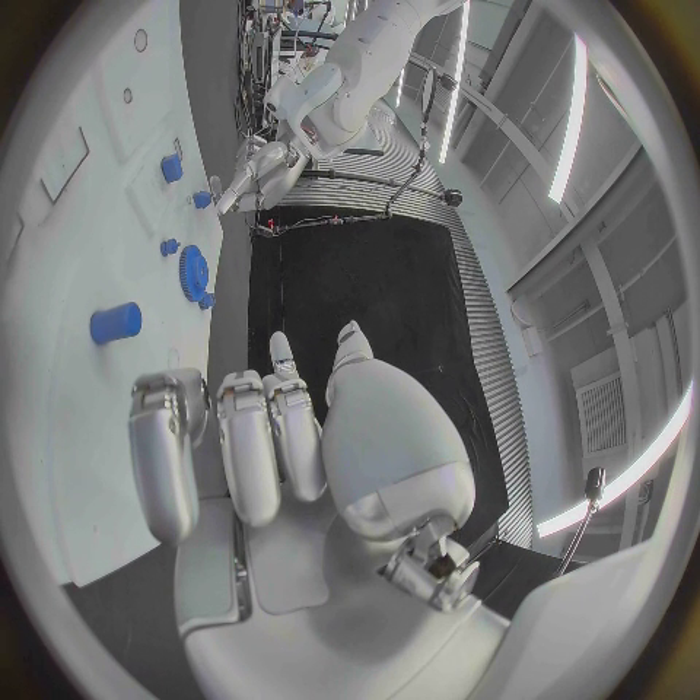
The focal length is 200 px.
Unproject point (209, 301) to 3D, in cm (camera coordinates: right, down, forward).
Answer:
(-19.4, -5.6, 24.1)

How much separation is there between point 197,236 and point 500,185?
3428 mm

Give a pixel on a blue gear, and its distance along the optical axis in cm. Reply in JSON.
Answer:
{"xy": [193, 271], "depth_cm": 19.6}

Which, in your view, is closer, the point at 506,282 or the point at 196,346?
the point at 196,346

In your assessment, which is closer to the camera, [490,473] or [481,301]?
[490,473]

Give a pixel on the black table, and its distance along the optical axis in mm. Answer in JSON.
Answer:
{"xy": [365, 279], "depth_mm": 1014}

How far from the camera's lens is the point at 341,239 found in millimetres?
1020

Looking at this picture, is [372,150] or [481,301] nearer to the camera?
[372,150]

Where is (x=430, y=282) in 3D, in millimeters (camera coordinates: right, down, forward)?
(559, -349, 1163)

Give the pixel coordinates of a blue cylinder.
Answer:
[115,323]

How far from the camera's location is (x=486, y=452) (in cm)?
100.6

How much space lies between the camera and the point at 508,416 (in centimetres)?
116.4

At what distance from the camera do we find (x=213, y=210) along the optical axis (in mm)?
268

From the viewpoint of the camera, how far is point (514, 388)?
124.9cm

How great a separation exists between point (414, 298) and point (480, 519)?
117.4 cm

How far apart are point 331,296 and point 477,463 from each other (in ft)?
3.829

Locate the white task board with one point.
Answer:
(59,248)

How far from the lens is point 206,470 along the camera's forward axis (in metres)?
0.215

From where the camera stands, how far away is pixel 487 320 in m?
1.327

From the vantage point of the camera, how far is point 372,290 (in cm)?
101.3

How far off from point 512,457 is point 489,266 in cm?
138.6
